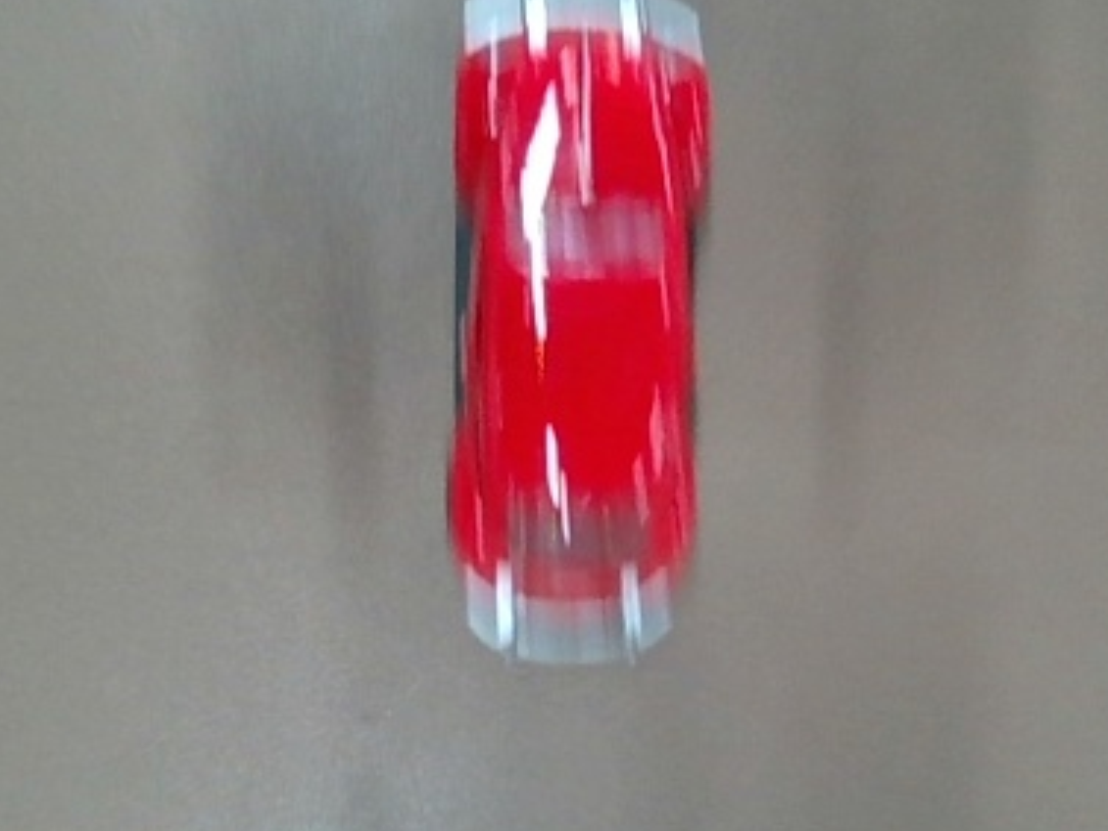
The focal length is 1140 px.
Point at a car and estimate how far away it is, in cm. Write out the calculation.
Pixel: (583, 95)
Endpoints: (456, 314), (691, 323)
Apparent size = √((691 − 456)² + (323 − 314)²) = 235 px
Actual size ≈ 3.9 cm
Depth = focal length × actual size / apparent size = 1140 × 3.9 / 235 = 18.9 cm
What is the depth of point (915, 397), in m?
0.227
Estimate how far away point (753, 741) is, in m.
0.234
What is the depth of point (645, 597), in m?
0.213
